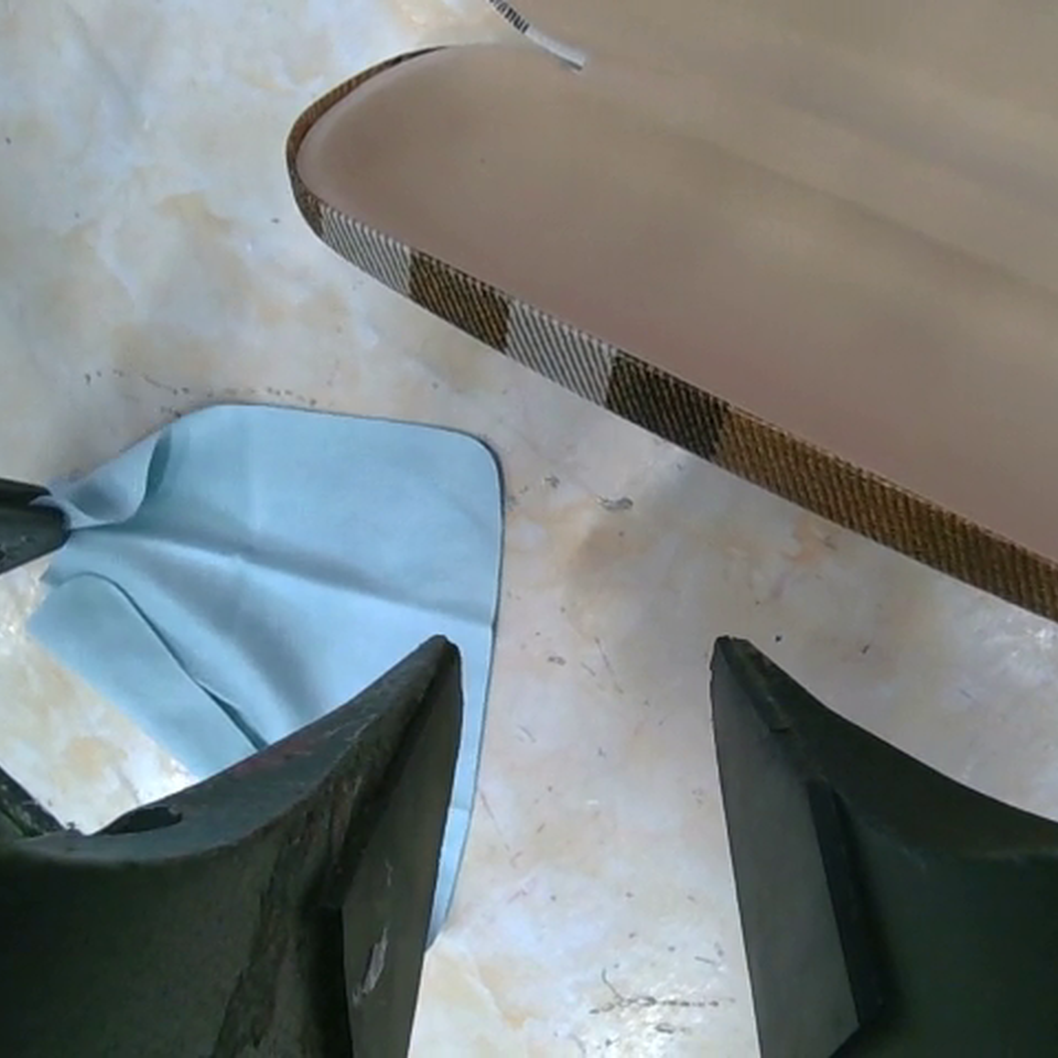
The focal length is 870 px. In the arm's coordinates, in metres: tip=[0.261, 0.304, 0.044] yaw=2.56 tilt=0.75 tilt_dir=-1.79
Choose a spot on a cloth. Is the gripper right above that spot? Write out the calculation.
Cloth: pixel (285, 554)
Where the gripper would land: (641, 608)
Error right in the picture ≈ -0.088 m
Error up in the picture ≈ 0.004 m
Picture right, in the arm's axes = (cos(yaw), sin(yaw)) = (cos(2.56), sin(2.56)) = (-0.836, 0.549)
Picture up, in the arm's axes = (-sin(yaw), cos(yaw)) = (-0.549, -0.836)
Move = error right × picture right + error up × picture up = -0.088 × (-0.836, 0.549) + 0.004 × (-0.549, -0.836) = (0.071, -0.052) m
Target = tip + move = (0.261, 0.304) + (0.071, -0.052) = (0.332, 0.252) m
Distance to move = √(0.071² + (-0.052)²) = 0.088 m
Lined up (within 0.02 m)? 0.088 ≥ 0.02, so no
